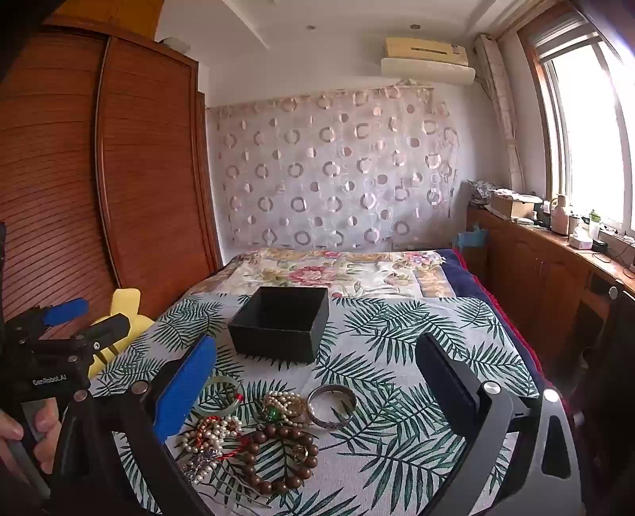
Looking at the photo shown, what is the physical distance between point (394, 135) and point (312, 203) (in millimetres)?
977

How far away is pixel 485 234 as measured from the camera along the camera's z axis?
62.23 inches

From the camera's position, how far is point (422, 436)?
0.193 meters

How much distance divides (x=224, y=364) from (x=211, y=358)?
264 millimetres

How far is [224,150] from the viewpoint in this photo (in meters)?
2.097

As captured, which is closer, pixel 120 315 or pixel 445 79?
pixel 120 315

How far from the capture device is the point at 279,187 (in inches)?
85.12

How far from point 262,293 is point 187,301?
236 millimetres

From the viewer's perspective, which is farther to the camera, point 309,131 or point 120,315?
point 309,131

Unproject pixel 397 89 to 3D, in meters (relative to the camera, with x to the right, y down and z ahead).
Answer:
(0.714, -1.584, 1.654)

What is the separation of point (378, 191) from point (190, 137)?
1.569 metres

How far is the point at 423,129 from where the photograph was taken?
1.748 meters

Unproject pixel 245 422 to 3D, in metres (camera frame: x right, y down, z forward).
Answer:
(-0.082, 0.179, 0.233)

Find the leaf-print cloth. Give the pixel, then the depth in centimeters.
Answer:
(396, 341), 34.7 centimeters

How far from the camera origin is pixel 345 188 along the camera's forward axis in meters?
2.081

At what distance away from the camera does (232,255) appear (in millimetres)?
2481

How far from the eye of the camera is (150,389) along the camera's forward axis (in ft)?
0.205

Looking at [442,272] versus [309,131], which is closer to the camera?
[442,272]
